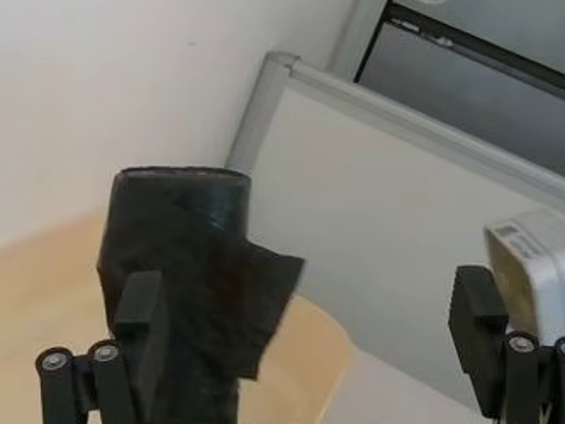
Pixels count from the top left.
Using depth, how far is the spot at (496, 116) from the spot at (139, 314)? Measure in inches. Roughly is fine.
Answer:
31 in
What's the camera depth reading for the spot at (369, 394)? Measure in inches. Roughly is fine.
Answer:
27 in
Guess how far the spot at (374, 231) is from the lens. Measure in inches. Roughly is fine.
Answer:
29 in
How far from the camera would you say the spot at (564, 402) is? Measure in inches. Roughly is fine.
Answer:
5 in
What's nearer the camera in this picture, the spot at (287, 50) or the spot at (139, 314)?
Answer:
the spot at (139, 314)
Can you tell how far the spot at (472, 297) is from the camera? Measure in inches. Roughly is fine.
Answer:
6 in
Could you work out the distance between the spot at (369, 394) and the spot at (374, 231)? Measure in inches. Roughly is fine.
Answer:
7 in
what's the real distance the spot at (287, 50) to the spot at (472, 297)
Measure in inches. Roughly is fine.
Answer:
26 in
